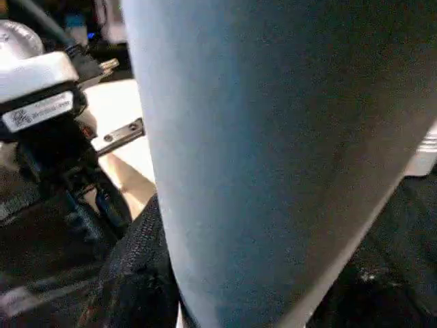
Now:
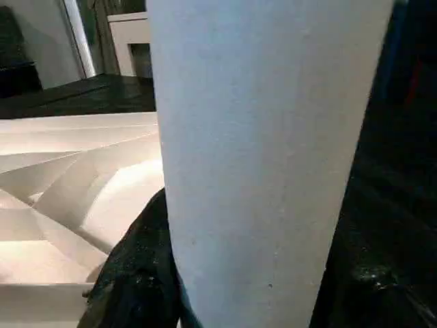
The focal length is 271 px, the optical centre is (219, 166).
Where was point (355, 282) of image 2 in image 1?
on the gripper
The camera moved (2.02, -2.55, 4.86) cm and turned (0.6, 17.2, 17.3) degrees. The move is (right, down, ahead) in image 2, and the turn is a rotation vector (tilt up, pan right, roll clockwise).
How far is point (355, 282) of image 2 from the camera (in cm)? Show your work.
In image 1: it moves with the camera, so can't triangulate
Depth by eye ≈ 6.4 cm
